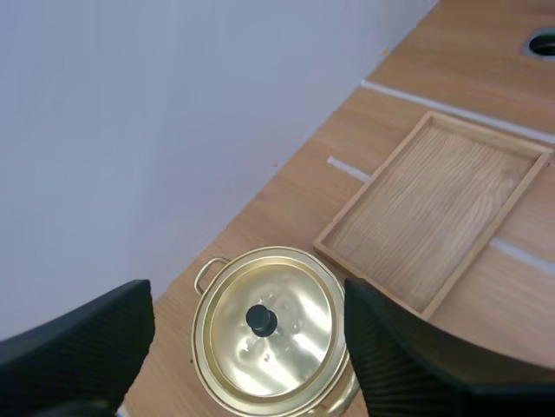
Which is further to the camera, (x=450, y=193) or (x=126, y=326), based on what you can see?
(x=450, y=193)

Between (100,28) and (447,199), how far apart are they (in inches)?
16.39

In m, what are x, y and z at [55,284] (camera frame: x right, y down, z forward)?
(-0.260, 0.088, 0.381)

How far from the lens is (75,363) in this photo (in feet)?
0.242

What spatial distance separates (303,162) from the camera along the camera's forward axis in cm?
54.6

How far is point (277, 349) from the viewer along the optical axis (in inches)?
12.95

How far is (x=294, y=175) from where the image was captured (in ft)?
1.762

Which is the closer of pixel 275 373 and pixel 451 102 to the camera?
pixel 275 373

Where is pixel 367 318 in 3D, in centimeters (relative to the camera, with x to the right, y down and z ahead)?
(2.2, 3.0, 9.0)

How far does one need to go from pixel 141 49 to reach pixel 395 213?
0.344 meters

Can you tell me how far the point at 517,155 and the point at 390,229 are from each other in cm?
18.4

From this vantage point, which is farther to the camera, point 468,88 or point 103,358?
point 468,88

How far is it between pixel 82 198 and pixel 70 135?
0.070 m

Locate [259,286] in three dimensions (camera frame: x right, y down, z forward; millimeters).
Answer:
(-27, 87, 374)

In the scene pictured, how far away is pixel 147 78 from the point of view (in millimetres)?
345

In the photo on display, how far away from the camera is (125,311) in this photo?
0.308 ft

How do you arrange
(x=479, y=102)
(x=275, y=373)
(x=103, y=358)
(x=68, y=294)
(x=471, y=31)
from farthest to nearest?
(x=471, y=31) > (x=479, y=102) > (x=68, y=294) > (x=275, y=373) > (x=103, y=358)

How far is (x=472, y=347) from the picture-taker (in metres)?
0.066

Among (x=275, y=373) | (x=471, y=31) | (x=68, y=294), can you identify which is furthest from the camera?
(x=471, y=31)

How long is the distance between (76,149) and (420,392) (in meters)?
0.364

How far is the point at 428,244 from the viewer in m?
0.399

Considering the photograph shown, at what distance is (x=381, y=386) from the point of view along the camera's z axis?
8.1 centimetres
